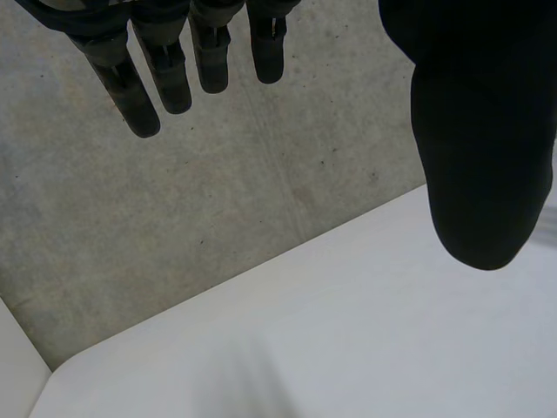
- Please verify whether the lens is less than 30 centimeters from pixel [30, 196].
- no
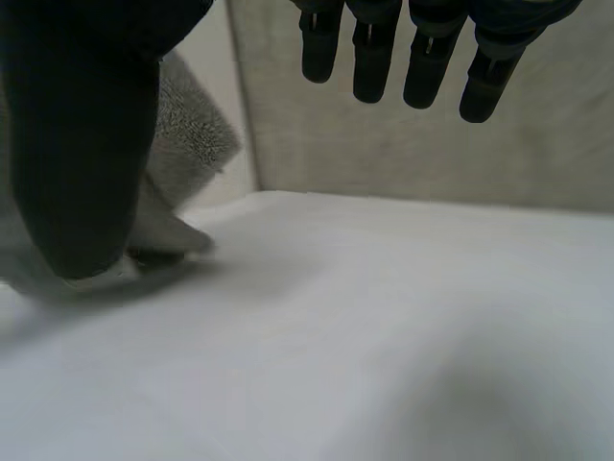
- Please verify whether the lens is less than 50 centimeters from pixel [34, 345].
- yes
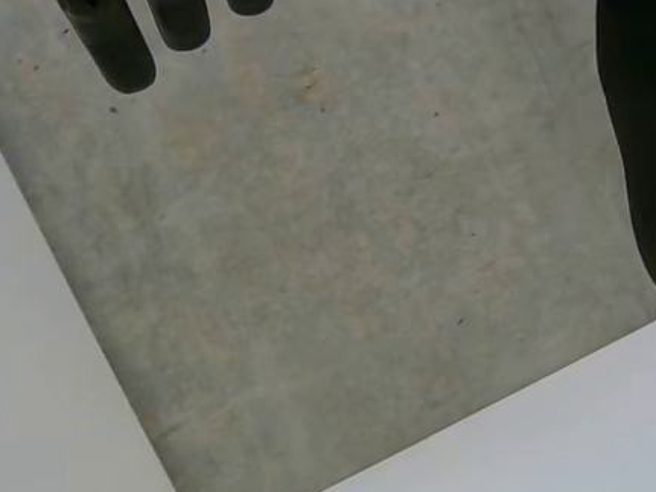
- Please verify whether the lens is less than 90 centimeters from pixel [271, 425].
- yes
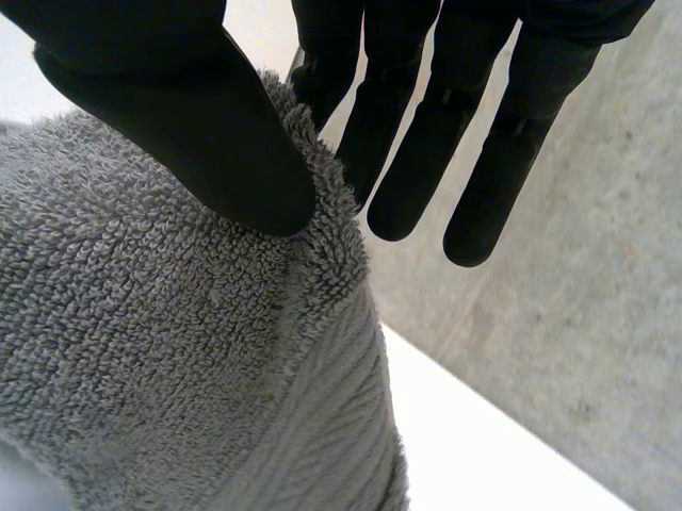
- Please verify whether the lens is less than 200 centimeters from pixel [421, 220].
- yes
